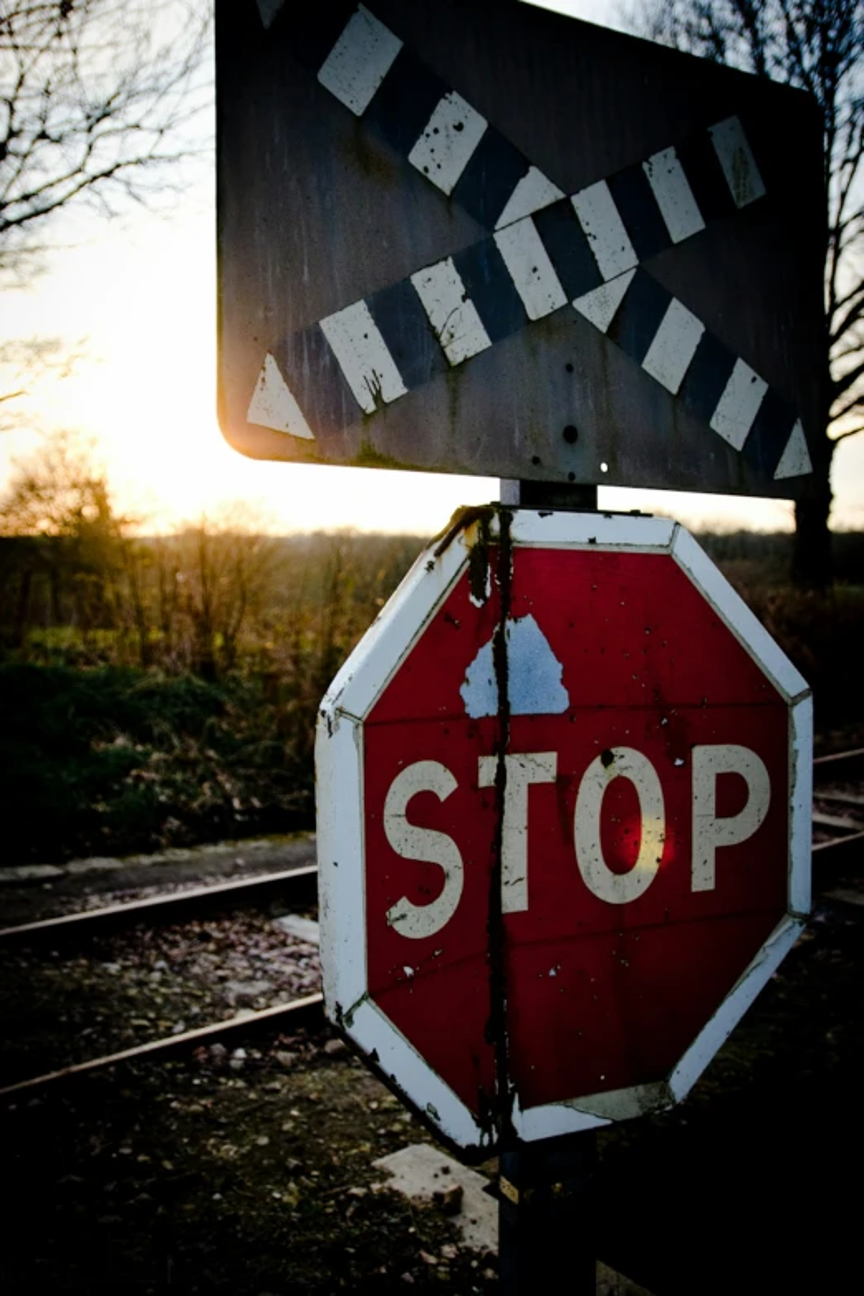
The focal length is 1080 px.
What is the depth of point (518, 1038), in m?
1.074
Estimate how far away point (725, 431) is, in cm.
137.8
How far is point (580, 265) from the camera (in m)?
1.276
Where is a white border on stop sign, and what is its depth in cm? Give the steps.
Position in the image: (351, 821)
Endpoints: (456, 1144), (585, 513)
Apparent size = sqrt((585 - 456)^2 + (1144 - 513)^2) = 644 px
Real size ≈ 61.0 cm
Distance = focal length * real size / apparent size = 1080 * 61.0 / 644 = 102.3 cm
